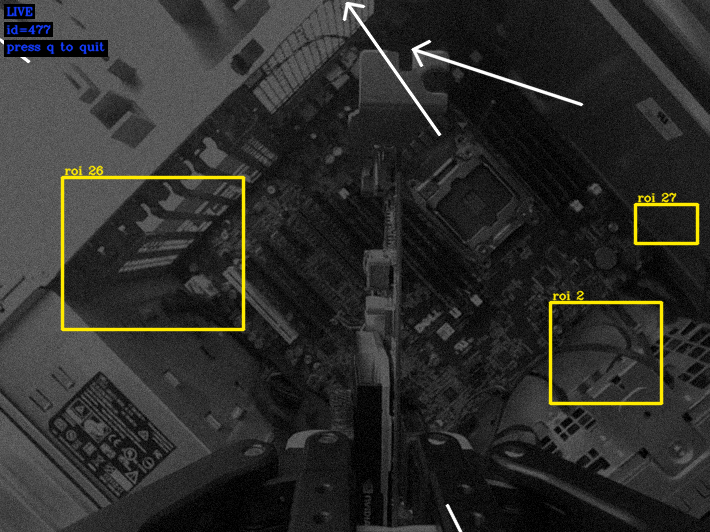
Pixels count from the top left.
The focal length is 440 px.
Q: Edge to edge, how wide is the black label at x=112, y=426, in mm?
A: 62 mm
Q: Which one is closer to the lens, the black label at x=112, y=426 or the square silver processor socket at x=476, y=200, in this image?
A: the black label
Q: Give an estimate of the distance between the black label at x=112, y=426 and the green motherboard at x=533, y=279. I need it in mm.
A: 337 mm
